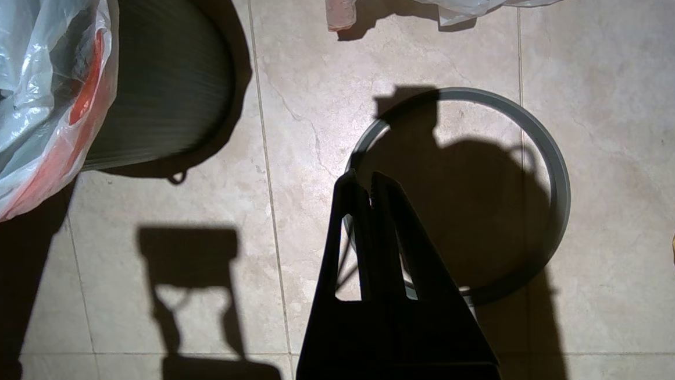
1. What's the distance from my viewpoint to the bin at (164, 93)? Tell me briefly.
About 32.6cm from the camera.
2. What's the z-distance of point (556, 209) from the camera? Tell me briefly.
It's roughly 42.4cm from the lens.
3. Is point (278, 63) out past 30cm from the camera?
yes
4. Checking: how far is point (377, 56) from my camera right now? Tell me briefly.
Close to 43.9cm.
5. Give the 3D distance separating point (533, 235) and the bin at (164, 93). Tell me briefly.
Around 41.4cm.
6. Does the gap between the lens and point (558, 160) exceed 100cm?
no
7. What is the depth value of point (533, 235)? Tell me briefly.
Roughly 43.2cm.
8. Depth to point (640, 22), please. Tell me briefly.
Close to 39.0cm.
